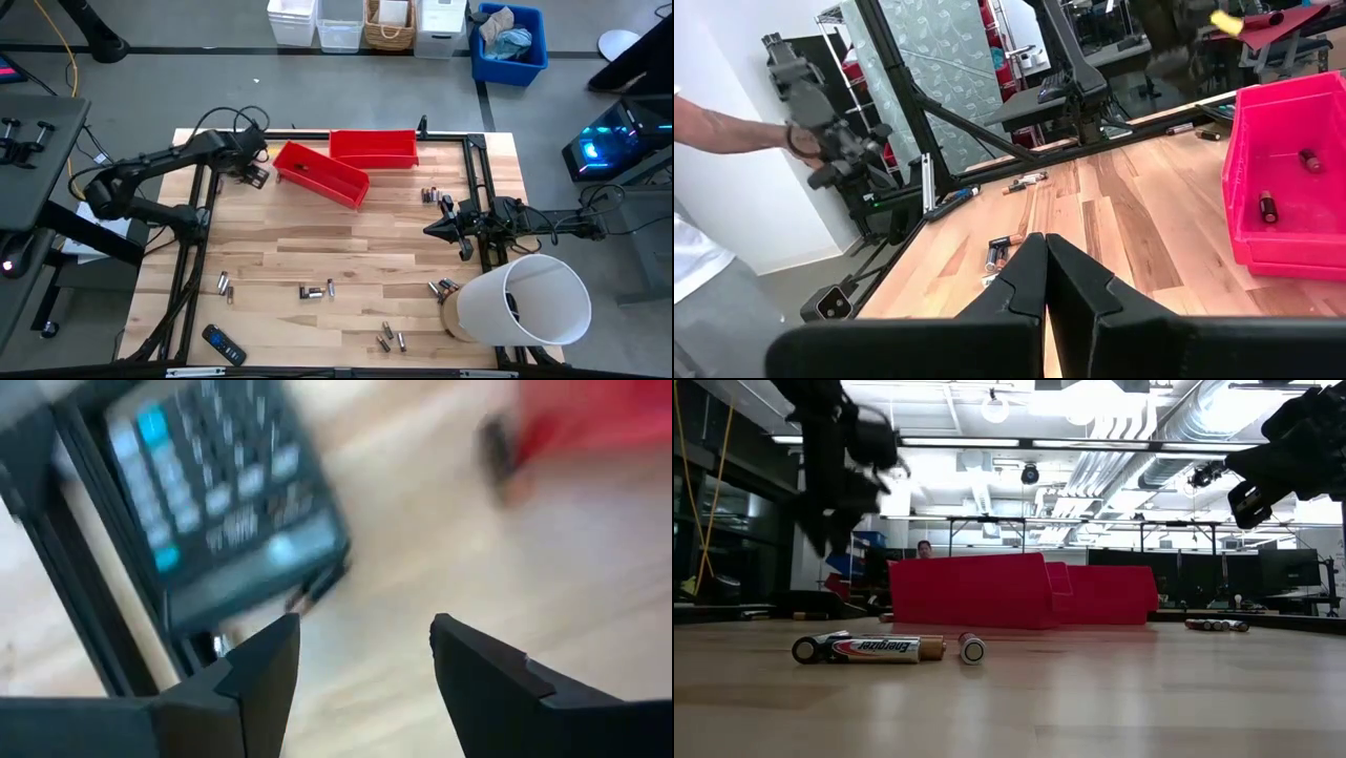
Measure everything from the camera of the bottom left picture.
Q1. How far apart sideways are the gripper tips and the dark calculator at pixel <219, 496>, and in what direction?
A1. Maybe 7.3 cm left.

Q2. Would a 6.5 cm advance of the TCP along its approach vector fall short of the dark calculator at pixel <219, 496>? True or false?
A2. true

